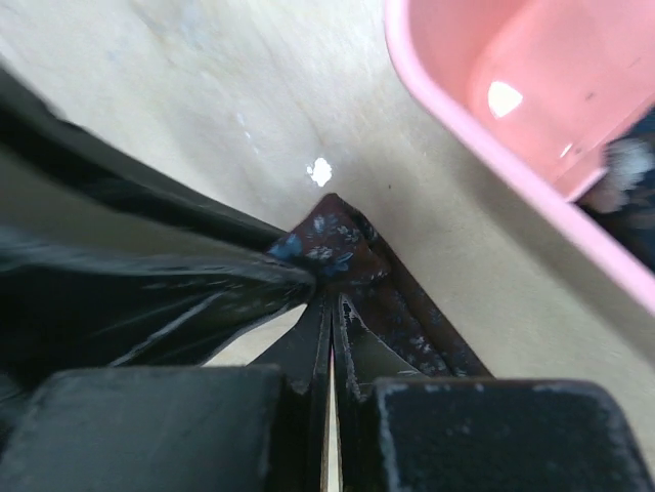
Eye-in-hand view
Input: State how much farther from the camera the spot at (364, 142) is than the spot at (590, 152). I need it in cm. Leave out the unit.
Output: 3.5
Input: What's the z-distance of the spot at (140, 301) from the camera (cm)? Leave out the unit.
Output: 9.5
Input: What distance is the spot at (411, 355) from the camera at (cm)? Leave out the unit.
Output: 17.2
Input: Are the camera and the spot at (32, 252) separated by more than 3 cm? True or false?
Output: True.
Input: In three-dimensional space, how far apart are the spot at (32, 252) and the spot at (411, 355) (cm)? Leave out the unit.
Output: 14.3
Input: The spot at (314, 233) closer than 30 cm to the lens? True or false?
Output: True.
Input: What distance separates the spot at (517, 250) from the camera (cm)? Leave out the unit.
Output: 16.0
